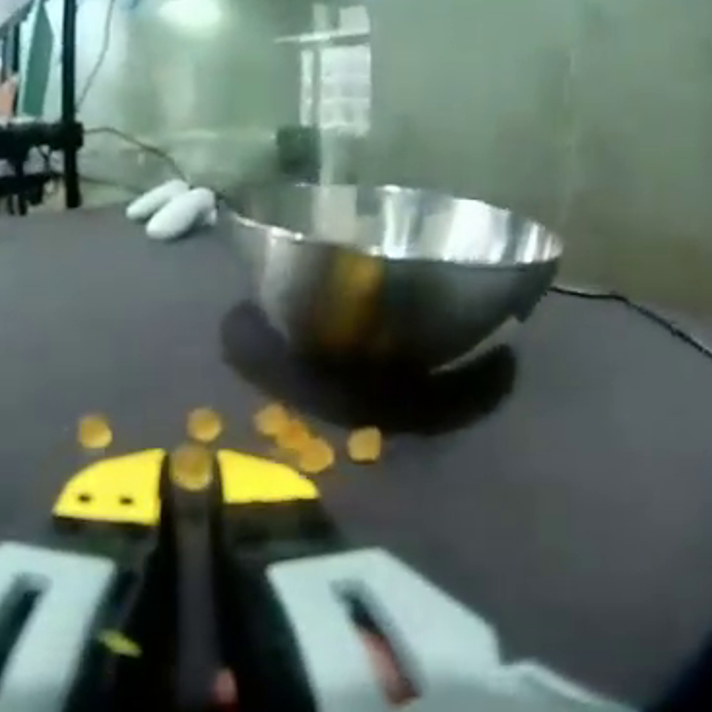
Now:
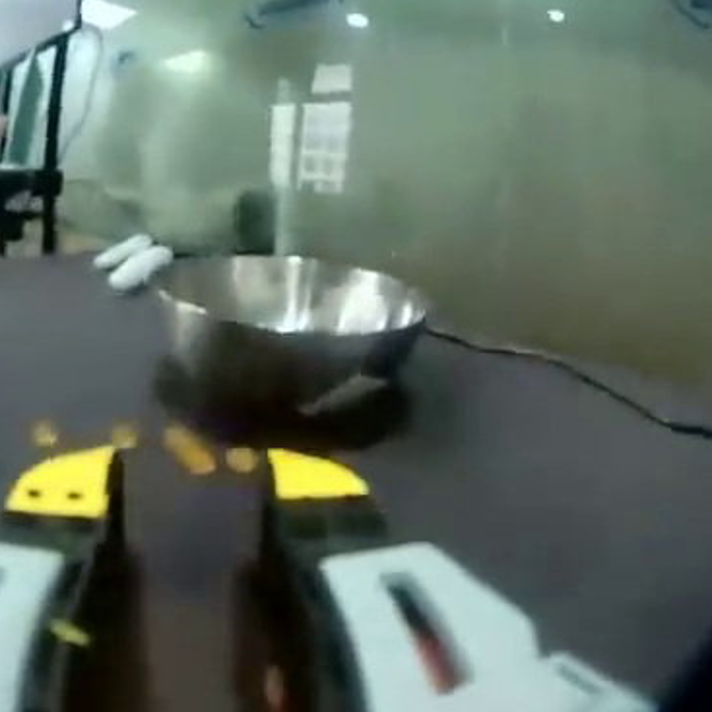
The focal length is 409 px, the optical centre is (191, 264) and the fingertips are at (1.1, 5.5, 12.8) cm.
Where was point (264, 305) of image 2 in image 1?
[355, 239]
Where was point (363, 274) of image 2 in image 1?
[460, 204]
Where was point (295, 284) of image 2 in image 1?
[392, 213]
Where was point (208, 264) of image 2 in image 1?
[286, 191]
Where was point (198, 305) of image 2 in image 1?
[293, 230]
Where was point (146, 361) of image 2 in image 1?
[209, 316]
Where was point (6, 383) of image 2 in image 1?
[37, 358]
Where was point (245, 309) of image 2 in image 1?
[338, 240]
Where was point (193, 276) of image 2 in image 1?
[267, 206]
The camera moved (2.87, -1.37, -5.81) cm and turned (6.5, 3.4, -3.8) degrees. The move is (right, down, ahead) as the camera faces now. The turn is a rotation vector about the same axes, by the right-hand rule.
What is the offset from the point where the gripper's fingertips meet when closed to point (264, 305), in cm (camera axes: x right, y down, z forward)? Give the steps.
Same point in image 1: (355, 239)
Lens distortion: too large to triangulate
Estimated depth ≈ 35.4 cm
Right of the camera = (x - centre x) · depth / focal length = (264 - 191) · 35.4 / 409 = 6.3 cm
Down from the camera = (y - centre y) · depth / focal length = (305 - 264) · 35.4 / 409 = 3.5 cm
Offset = (right, down, depth) - fingertips = (6.3, 3.5, 35.4) - (1.1, 5.5, 12.8) = (5.2, -2.0, 22.6) cm
Between the fingers? no
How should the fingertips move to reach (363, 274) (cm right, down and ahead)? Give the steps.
Same point in image 1: (460, 204)
Lens distortion: too large to triangulate
Estimated depth ≈ 33.7 cm
Right of the camera ≈ 15.1 cm
Down from the camera ≈ 0.9 cm
Offset = (right, down, depth) - fingertips = (15.1, 0.9, 33.7) - (1.1, 5.5, 12.8) = (14.0, -4.6, 20.9) cm
Between the fingers? no
